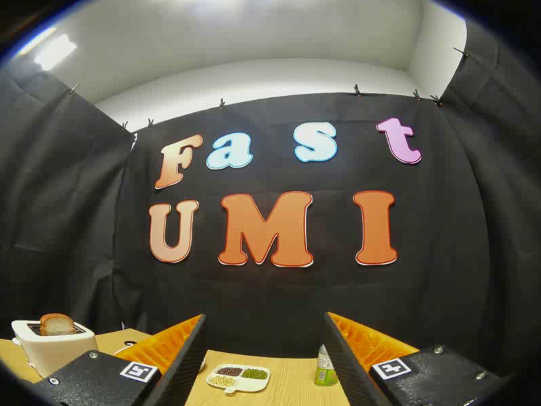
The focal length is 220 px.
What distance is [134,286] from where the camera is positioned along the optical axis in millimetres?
973

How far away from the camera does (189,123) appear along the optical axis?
4.072 feet

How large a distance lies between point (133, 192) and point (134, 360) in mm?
1344

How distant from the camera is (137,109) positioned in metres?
1.567

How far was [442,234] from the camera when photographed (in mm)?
692

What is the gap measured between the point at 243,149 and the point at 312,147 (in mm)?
323

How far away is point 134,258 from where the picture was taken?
1015 millimetres

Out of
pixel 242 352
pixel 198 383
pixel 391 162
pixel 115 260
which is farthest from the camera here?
pixel 115 260

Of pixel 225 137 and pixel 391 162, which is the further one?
pixel 225 137

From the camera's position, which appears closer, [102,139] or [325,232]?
[325,232]

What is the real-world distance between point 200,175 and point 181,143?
12.75 inches

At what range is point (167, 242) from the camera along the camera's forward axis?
97.4cm

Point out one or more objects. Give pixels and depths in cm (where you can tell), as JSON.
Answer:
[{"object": "white toaster", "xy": [53, 349]}, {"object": "wooden table", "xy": [287, 400]}, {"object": "small green bottle", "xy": [325, 370], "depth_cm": 35.2}]

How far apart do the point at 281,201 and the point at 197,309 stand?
0.637 m

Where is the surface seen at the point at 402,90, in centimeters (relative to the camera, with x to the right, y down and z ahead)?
(92.6, -94.6, 118.1)

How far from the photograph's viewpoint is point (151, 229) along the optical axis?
1.027m

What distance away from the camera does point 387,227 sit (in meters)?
0.757

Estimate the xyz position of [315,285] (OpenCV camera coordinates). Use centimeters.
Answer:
(16.2, 33.5, 73.9)
